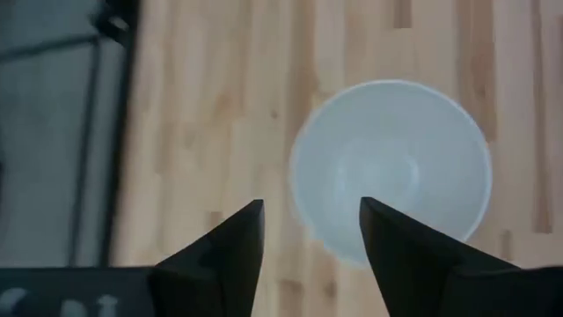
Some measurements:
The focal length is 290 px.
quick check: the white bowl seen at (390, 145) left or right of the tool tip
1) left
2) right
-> 2
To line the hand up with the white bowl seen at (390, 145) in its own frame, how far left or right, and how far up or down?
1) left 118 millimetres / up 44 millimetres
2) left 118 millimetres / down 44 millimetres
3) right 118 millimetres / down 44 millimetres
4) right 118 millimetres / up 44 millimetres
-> 3
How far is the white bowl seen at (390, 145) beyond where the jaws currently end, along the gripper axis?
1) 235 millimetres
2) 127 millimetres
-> 1
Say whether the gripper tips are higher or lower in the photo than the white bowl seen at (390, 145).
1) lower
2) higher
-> 1
